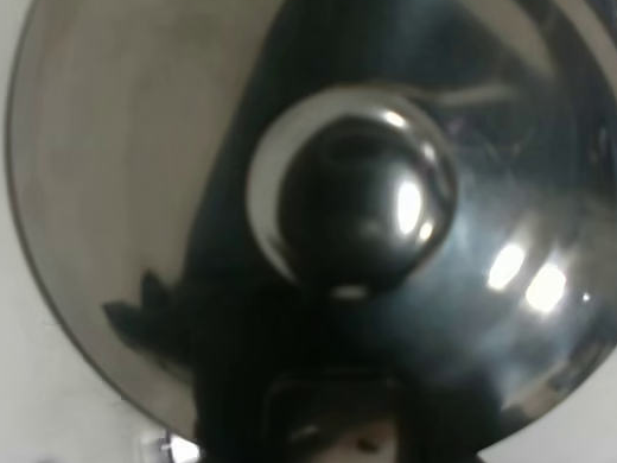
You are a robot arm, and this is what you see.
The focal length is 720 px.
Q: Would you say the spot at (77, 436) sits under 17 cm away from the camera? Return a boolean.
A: False
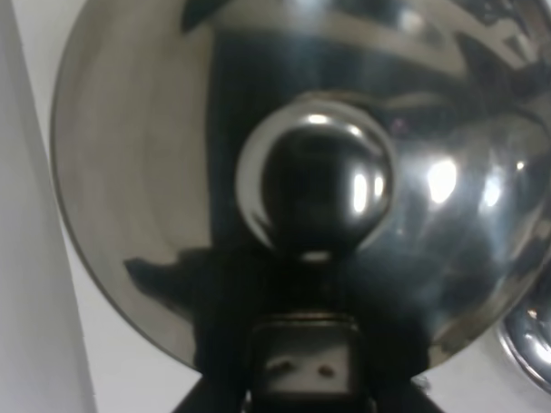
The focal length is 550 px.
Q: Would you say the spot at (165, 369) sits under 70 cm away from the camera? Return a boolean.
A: True
